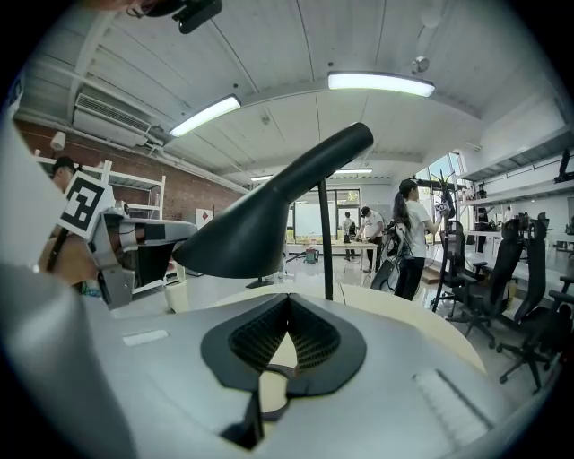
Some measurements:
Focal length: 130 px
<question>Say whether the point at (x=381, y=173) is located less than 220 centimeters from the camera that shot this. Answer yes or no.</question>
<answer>No.</answer>
